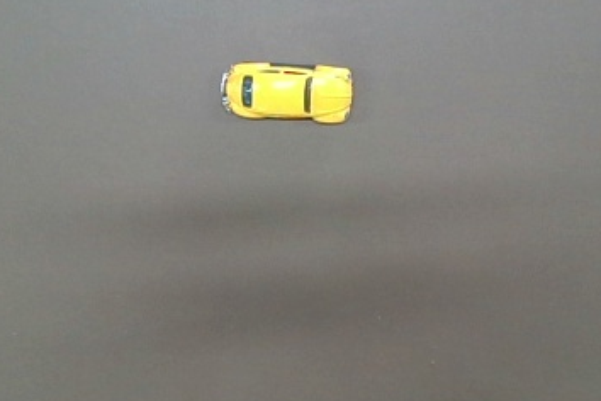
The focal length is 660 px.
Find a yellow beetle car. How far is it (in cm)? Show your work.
Pixel: (257, 89)
Edges: (221, 89), (351, 95)
Size in the image = √((351 - 221)² + (95 - 89)²) = 130 px
True size ≈ 10.9 cm
Depth = focal length · true size / size in the image = 660 · 10.9 / 130 = 55.3 cm
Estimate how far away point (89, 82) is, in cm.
56.1
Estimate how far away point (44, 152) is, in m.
0.572
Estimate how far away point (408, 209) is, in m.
0.594
